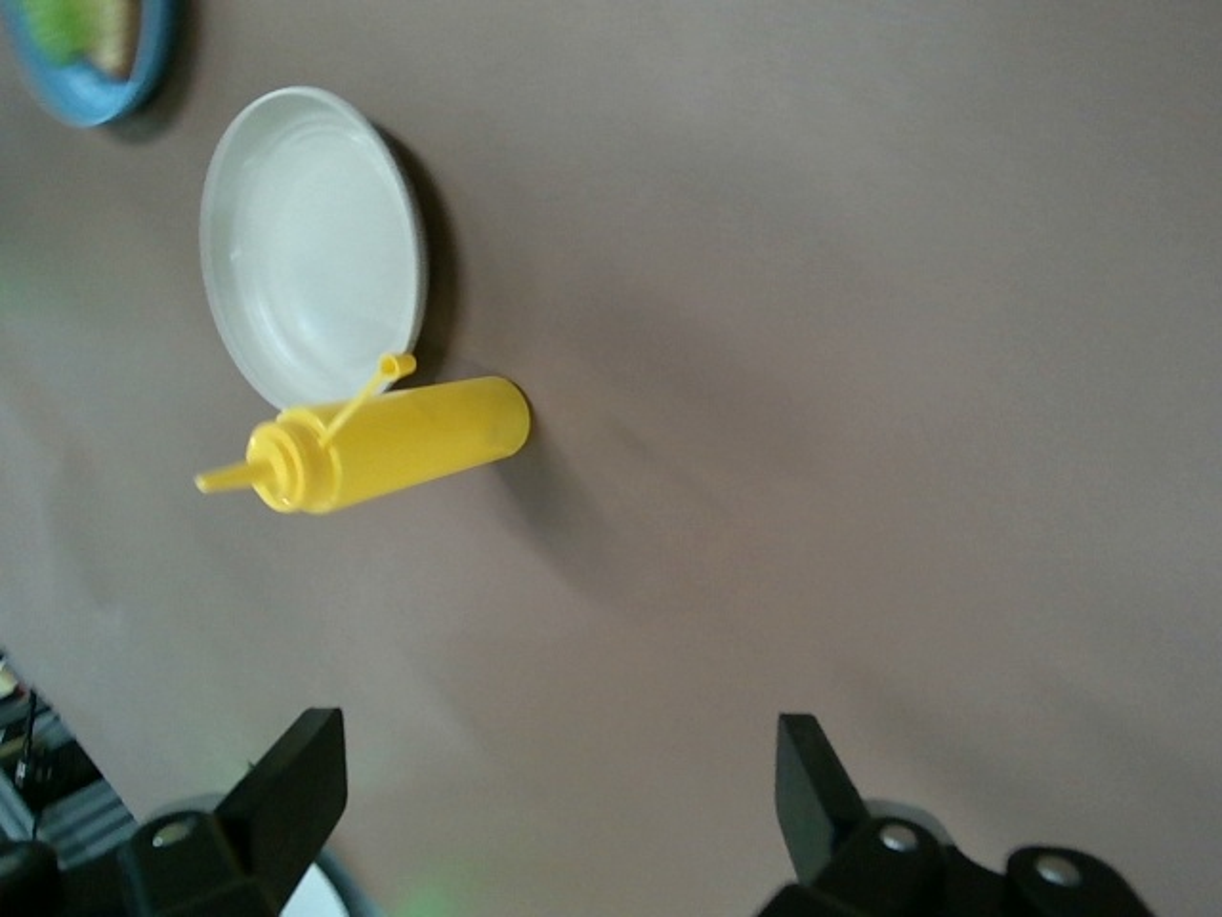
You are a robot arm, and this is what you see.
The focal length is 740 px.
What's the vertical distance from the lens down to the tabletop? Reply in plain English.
The camera is at 331 millimeters.
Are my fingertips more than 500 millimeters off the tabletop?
no
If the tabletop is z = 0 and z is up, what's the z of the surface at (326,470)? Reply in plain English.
It's 139 millimeters up.
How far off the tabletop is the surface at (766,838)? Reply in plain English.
It's 0 millimeters up.
